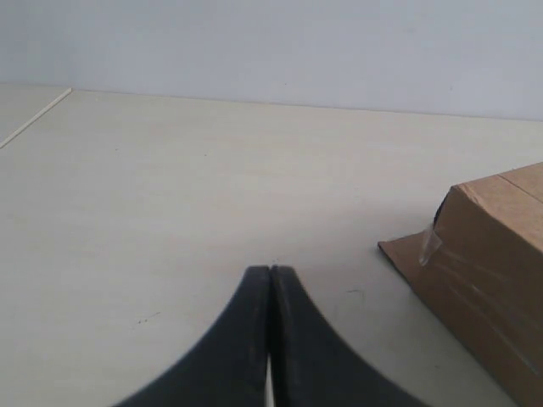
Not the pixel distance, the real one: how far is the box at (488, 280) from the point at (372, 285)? 9.7 cm.
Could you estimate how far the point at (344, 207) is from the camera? 44.1 cm.
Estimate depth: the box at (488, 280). 27.5 cm.
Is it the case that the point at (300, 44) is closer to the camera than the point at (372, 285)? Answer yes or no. No.
